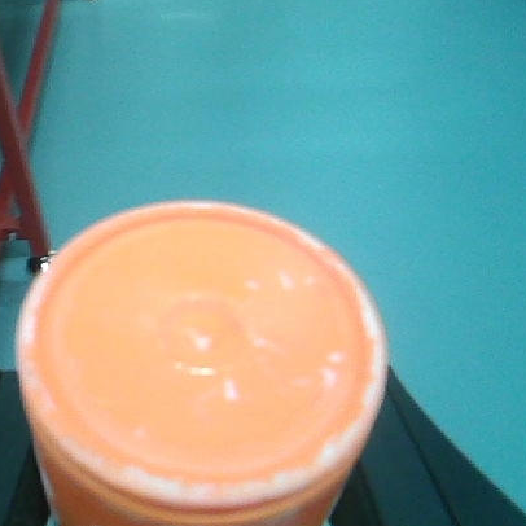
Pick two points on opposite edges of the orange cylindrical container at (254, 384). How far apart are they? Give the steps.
Real size: about 5.0 cm
Opposite edges: (20, 384), (385, 384)
Size in pixels = 385 - 20 = 365 px
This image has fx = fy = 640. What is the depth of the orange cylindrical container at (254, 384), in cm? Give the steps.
Distance from the camera = focal length * real size / size in pixels = 640 * 5.0 / 365 = 8.8 cm
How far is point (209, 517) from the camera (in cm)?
8.2
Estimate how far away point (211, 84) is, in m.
2.10
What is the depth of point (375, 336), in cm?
9.4
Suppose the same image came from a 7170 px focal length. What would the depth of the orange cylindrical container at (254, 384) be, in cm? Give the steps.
Distance from the camera = focal length * real size / size in pixels = 7170 * 5.0 / 365 = 98.2 cm
